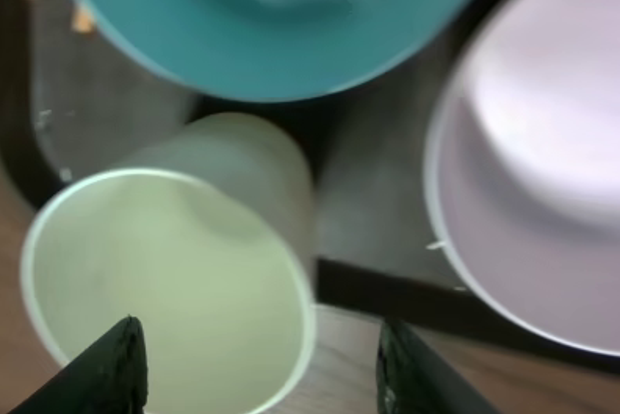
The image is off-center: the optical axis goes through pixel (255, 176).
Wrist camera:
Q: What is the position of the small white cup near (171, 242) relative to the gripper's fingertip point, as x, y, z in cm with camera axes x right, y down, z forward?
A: (-2.8, -1.2, 7.9)
